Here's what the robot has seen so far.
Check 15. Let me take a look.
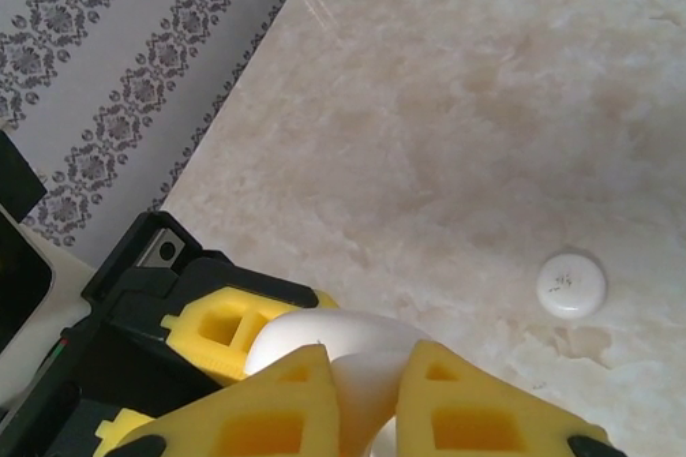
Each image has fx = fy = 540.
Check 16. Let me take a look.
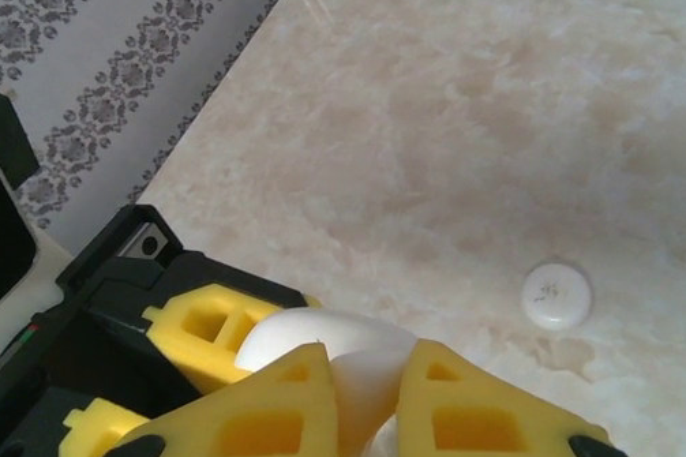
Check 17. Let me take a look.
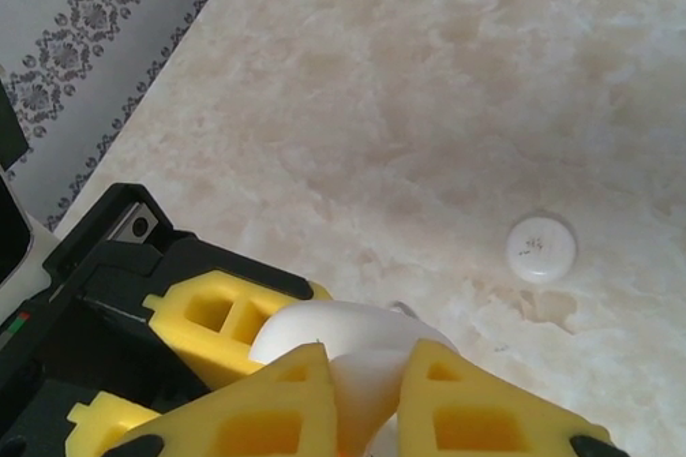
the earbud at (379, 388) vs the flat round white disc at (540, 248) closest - the earbud
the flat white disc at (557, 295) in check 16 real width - 0.049 m
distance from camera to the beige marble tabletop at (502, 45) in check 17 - 0.499 m
